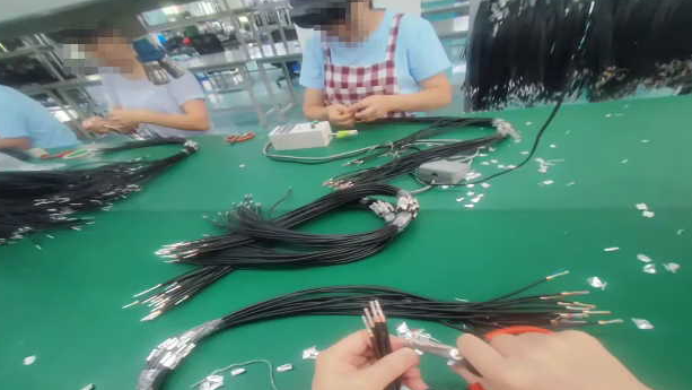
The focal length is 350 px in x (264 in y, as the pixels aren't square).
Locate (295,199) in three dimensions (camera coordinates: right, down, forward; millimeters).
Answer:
(-98, 15, 714)

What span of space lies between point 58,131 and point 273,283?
77.71 inches

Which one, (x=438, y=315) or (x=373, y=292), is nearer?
(x=438, y=315)

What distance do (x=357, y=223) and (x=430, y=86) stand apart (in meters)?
0.81

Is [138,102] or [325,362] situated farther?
[138,102]

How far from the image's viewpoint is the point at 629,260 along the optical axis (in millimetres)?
430

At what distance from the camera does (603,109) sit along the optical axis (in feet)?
3.04

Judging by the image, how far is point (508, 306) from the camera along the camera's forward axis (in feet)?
1.16

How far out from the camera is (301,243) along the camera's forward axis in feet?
1.80

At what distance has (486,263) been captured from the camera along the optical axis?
1.523ft

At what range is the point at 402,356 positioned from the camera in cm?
23.2

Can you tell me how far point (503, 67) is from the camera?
1536 millimetres

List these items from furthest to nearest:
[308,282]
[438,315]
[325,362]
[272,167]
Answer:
[272,167] > [308,282] > [438,315] > [325,362]

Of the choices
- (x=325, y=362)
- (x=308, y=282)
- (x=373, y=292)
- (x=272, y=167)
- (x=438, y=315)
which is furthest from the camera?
(x=272, y=167)

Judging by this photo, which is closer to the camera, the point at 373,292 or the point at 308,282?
the point at 373,292

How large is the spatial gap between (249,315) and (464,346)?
27.8cm

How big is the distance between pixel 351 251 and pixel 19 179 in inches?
40.11

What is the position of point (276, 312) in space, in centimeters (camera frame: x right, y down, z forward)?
(-8.6, 19.2, 40.9)

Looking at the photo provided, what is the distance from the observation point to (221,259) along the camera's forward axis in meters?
0.56

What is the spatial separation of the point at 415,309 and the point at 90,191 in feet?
2.84

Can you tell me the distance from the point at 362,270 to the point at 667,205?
0.47m

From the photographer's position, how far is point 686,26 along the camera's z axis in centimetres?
127.2

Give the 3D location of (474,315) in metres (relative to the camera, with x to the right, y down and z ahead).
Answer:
(0.142, 0.175, 0.361)
